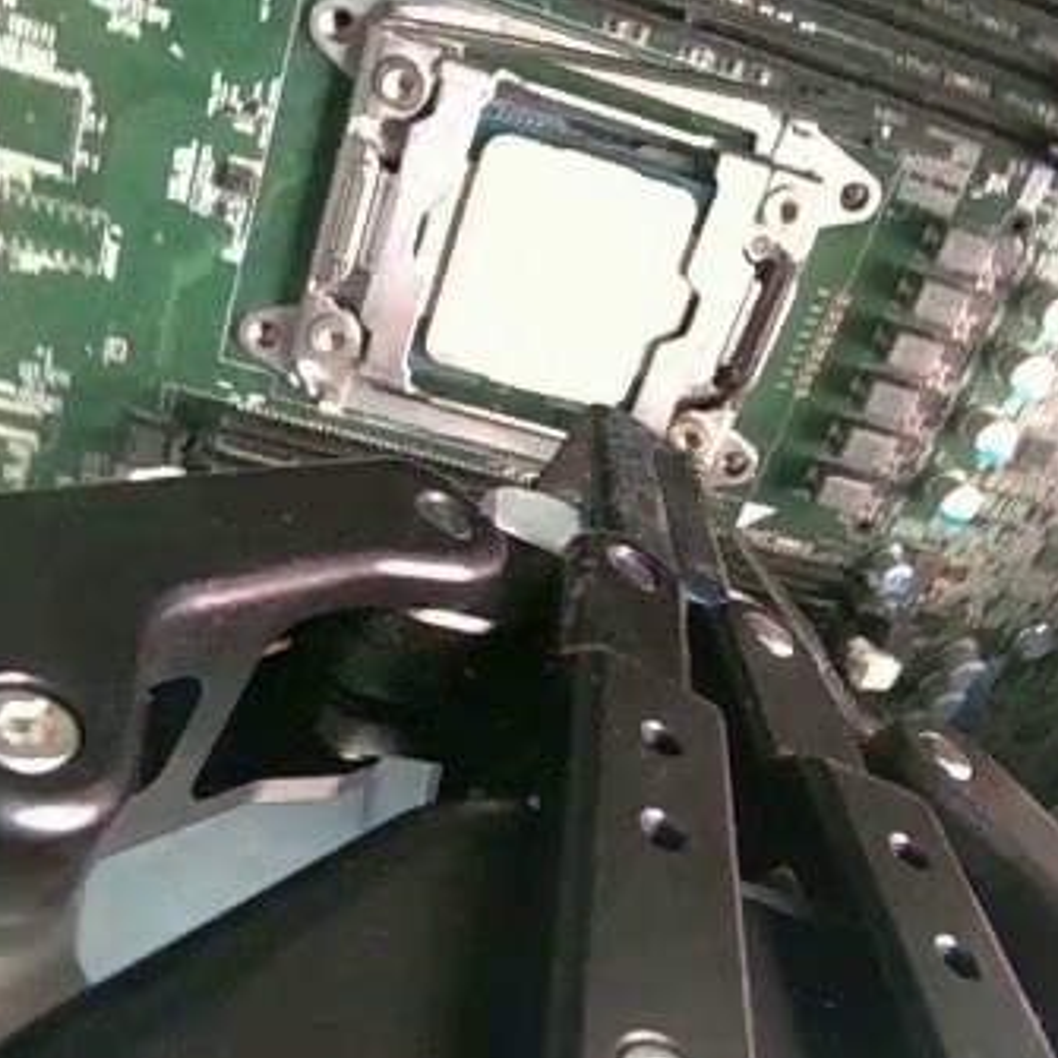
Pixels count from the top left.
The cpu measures 0.044 metres across.
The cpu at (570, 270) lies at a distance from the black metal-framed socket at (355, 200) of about 0.039 metres.
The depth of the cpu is 0.222 metres.
